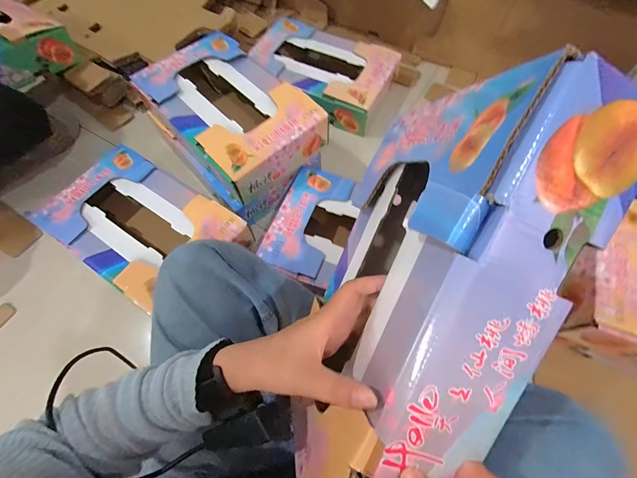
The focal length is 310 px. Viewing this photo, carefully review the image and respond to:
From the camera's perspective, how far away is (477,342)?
0.668 feet

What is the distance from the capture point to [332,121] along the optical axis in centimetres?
84.4

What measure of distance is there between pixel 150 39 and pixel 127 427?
4.113 feet

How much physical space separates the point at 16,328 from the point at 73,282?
0.137 m

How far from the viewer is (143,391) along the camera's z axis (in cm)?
27.4

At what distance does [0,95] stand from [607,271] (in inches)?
49.57

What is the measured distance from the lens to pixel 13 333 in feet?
2.138

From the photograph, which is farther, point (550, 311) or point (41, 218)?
point (41, 218)

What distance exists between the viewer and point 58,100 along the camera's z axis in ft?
3.287

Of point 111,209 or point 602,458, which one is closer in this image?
point 602,458

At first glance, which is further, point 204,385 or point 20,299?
point 20,299

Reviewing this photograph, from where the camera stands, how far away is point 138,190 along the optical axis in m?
0.676

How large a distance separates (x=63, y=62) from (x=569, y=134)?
1.130 metres

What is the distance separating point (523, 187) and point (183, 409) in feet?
1.021

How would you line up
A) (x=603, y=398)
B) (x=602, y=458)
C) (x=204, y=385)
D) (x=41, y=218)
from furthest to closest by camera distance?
1. (x=41, y=218)
2. (x=603, y=398)
3. (x=602, y=458)
4. (x=204, y=385)

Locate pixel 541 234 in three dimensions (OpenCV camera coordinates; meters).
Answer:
(0.139, -0.003, 0.193)

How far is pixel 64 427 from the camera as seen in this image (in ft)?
0.857

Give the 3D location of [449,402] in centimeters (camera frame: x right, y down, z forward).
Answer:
(8.9, 11.1, 21.0)

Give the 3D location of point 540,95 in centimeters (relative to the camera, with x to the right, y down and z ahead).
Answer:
(12.6, -8.1, 17.5)

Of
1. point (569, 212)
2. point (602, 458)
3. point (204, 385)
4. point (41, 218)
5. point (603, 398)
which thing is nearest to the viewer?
point (569, 212)

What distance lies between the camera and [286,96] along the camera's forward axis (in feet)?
2.146

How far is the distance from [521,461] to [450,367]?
222 mm

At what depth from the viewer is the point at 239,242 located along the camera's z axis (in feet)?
2.131
